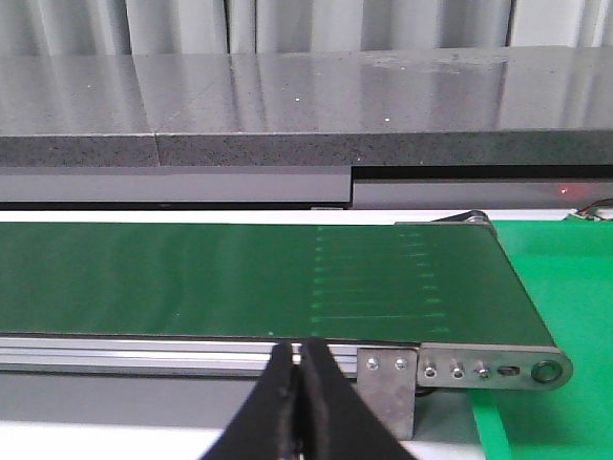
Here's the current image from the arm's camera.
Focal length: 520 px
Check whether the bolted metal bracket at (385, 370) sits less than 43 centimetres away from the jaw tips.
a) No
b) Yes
b) Yes
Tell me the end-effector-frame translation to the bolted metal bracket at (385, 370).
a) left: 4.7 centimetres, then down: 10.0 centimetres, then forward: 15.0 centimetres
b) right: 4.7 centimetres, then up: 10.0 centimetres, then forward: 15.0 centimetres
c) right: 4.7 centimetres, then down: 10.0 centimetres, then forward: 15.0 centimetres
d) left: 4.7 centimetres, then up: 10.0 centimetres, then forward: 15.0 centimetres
c) right: 4.7 centimetres, then down: 10.0 centimetres, then forward: 15.0 centimetres
